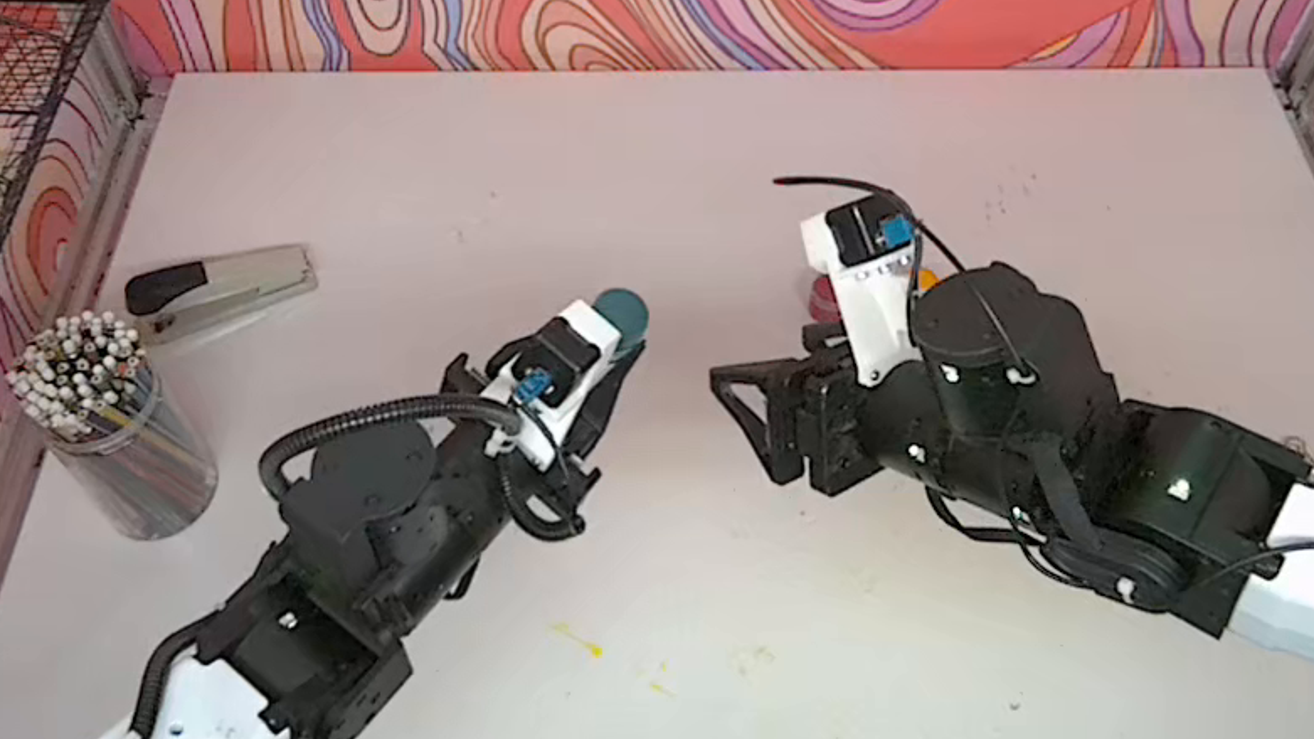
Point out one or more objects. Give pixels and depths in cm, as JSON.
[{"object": "grey stapler", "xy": [246, 283], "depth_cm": 104.9}]
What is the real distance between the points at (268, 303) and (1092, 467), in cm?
74.3
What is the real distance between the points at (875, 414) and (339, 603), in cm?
27.6
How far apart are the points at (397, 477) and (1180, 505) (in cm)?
33.7
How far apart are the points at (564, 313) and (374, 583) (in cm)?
15.4
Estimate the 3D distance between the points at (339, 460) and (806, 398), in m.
0.227
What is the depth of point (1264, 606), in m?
0.481
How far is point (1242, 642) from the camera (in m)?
0.505
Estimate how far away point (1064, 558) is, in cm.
52.4
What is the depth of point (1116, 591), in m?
0.504
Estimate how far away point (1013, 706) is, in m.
0.851
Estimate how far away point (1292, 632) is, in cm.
48.3
